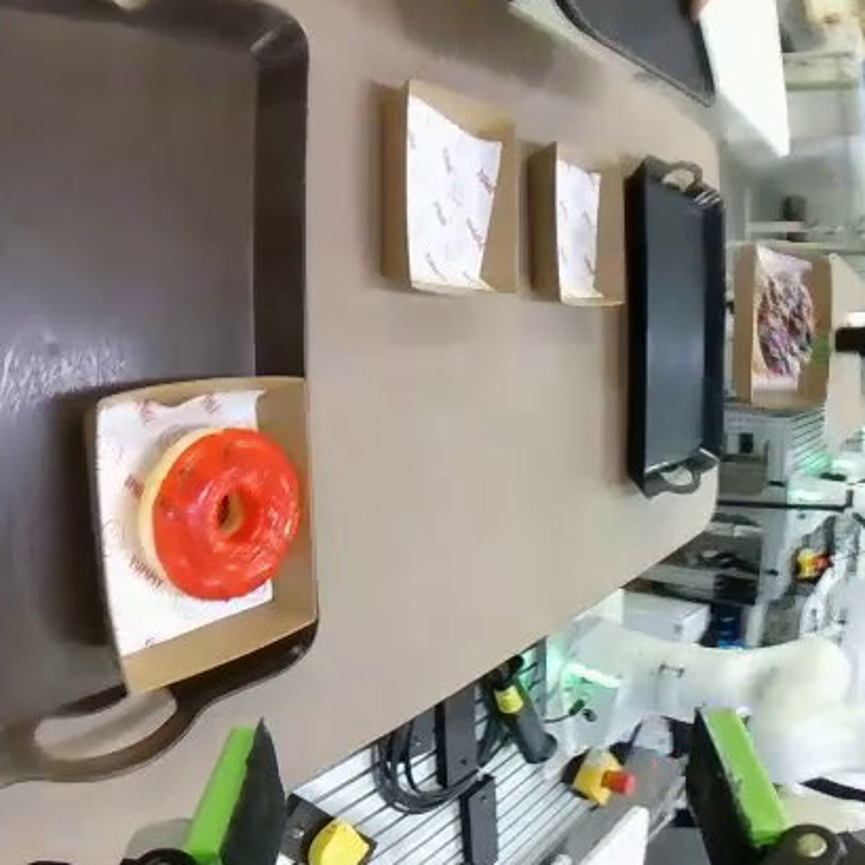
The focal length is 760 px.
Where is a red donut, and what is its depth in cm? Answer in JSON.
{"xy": [222, 490], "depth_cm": 37.1}
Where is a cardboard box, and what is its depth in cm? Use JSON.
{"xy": [237, 636], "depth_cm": 40.6}
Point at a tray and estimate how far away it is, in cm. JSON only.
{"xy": [678, 256], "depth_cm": 91.4}
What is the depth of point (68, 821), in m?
0.345
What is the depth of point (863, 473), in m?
2.855
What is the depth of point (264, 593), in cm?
43.3
